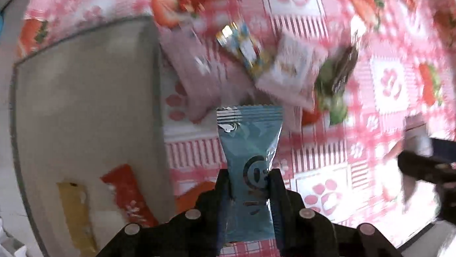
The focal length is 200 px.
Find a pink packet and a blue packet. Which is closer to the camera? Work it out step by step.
Pink packet: pixel (181, 45), depth ≈ 17.5 cm
Blue packet: pixel (249, 131), depth ≈ 11.2 cm
Depths: 11.2 < 17.5
Closer to the camera: blue packet
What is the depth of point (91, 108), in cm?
15.4
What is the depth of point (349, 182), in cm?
20.2
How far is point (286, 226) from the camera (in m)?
0.072
